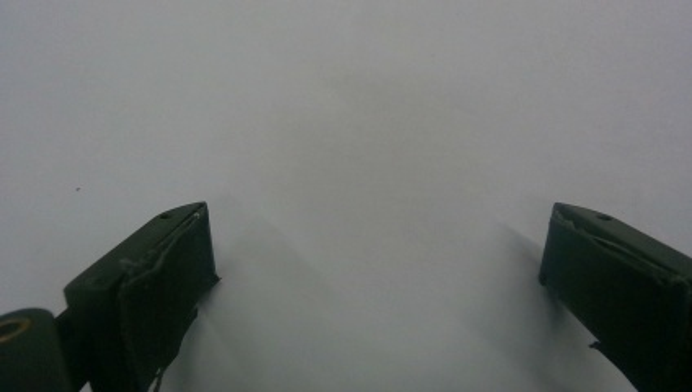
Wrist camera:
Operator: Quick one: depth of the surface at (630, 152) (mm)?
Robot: 118 millimeters
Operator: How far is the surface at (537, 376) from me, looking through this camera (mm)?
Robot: 89 millimeters
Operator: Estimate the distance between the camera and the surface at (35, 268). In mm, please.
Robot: 103 millimeters
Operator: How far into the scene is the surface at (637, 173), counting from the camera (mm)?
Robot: 114 millimeters
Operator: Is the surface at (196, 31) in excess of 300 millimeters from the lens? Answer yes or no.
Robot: No
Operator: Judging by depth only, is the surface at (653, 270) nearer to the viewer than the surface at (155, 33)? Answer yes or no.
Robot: Yes
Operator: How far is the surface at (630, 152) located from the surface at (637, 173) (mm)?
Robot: 8 millimeters
